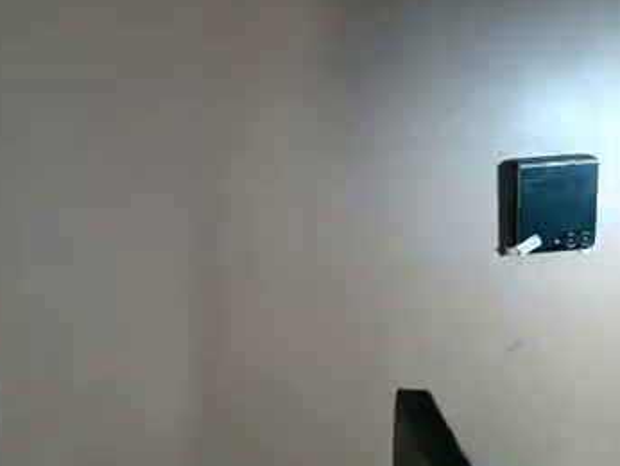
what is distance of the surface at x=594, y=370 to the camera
69.9 centimetres from the camera.
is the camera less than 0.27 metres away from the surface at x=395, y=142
nope
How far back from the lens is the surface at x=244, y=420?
That's 66.3 centimetres.
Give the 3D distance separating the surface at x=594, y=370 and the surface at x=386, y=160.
28.9 centimetres
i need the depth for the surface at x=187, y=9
Roughly 56.0 centimetres.
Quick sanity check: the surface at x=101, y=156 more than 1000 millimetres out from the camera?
nope
